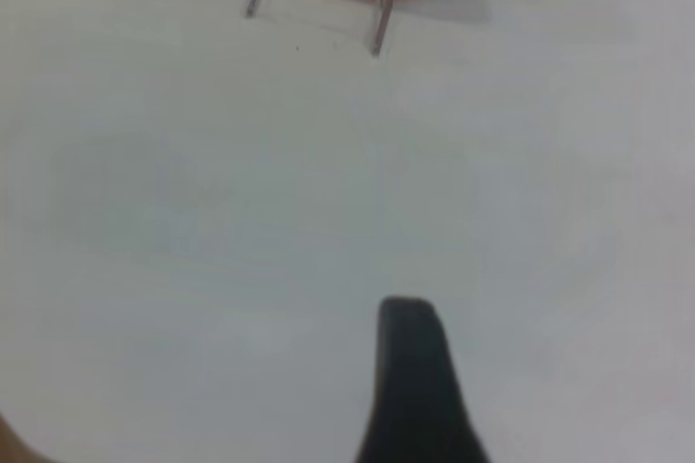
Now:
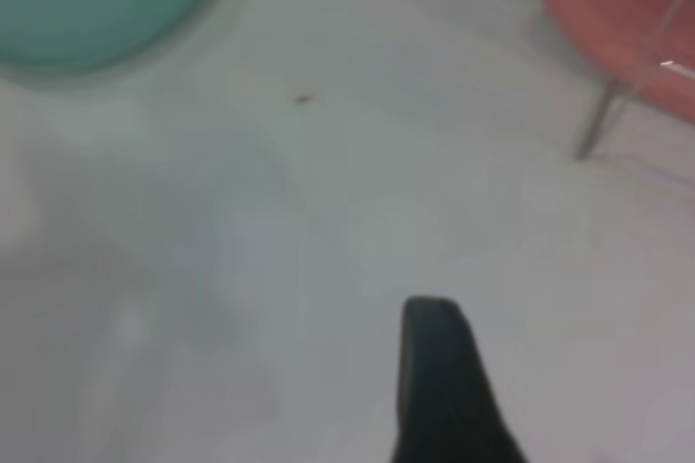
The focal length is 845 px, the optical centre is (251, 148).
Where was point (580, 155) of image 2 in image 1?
[247, 15]
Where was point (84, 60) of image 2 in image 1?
out of view
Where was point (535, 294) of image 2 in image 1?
[223, 110]
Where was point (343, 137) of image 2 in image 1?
[60, 12]
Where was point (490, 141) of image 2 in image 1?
[181, 9]
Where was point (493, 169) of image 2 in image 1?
[185, 28]
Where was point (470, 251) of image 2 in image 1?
[171, 85]
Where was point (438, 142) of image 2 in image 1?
[139, 12]
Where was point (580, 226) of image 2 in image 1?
[251, 62]
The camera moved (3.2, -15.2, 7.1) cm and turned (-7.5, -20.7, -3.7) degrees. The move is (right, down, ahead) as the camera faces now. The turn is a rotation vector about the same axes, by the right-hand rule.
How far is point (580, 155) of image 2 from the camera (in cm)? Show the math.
In image 1: (247, 15)
Lens distortion: small
Without the rotation = (247, 15) rotated by (7.5, 20.7, 3.7) degrees = (585, -106)
Parallax in y = -106 - 155 = -261 px
Pixels from centre = -106 - 148 = -254 px
Depth = (focal length · move down - pixels from centre · move ahead) / parallax = (845 · (-15.2) - (-254) · 7.1) / (-261) = (-12844 - (-1803.4)) / (-261) = -11040.6 / (-261) = 42.3 cm
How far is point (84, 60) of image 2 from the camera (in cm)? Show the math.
In image 1: out of view, so can't triangulate
Depth by eye ≈ 50.4 cm
